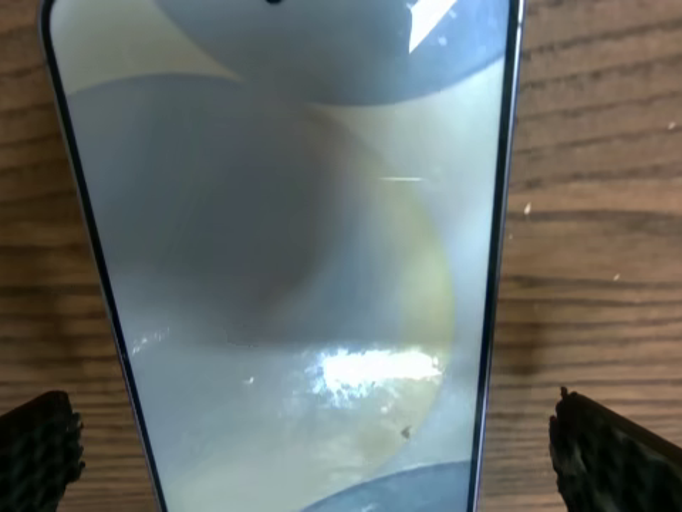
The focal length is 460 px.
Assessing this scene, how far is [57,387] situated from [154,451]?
0.087 feet

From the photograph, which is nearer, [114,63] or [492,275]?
[114,63]

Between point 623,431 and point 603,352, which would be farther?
point 603,352

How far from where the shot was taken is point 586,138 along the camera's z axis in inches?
3.50

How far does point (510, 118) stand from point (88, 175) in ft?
0.249

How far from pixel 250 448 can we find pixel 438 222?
0.065 meters

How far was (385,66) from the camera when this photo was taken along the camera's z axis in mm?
76

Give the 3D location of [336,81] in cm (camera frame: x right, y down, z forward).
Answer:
(-0.1, -2.9, 7.6)

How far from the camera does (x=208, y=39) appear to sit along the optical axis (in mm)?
73

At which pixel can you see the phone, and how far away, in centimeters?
(291, 243), 8.6 centimeters

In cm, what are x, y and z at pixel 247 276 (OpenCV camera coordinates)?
(-1.8, 0.4, 8.8)

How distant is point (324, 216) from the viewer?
0.085 meters

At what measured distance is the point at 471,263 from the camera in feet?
0.295

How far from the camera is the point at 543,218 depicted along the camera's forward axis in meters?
0.094

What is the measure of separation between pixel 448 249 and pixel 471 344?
22mm

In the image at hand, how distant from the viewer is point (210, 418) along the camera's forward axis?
0.100 metres

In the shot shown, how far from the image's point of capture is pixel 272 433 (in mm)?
102
